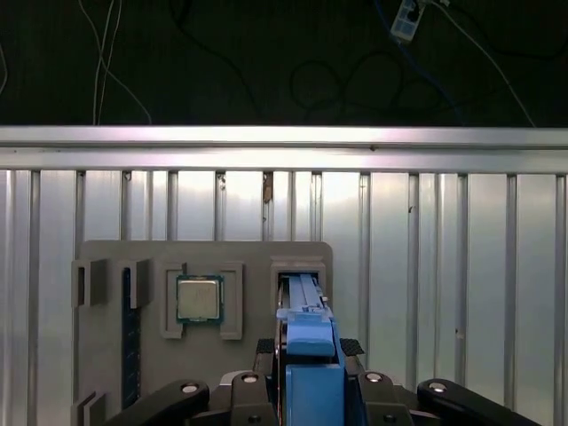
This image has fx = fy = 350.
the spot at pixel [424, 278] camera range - 28.8 centimetres
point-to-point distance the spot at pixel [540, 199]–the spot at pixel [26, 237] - 43.2 centimetres
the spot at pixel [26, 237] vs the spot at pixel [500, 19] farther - the spot at pixel [500, 19]
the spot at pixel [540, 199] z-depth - 28.6 centimetres
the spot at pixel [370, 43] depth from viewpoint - 112.0 centimetres
